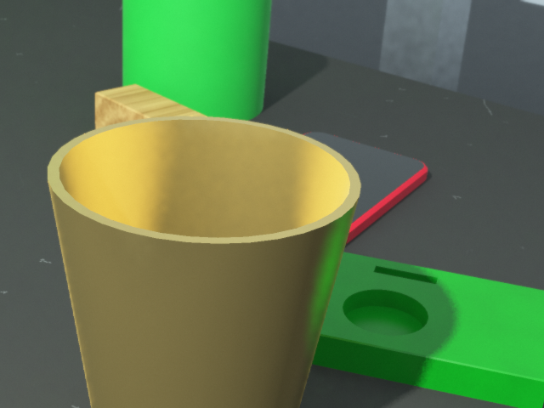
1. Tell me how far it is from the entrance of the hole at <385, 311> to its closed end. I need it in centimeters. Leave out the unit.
0.8
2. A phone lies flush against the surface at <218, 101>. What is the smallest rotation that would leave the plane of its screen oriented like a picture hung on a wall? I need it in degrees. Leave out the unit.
1
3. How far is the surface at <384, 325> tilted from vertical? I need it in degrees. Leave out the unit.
90
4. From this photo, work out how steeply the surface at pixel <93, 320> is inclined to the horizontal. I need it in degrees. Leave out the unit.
82
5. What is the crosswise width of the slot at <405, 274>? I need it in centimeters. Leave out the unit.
0.6
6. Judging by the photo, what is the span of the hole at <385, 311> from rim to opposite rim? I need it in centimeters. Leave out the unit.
3.2
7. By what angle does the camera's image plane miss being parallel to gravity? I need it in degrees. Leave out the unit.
25
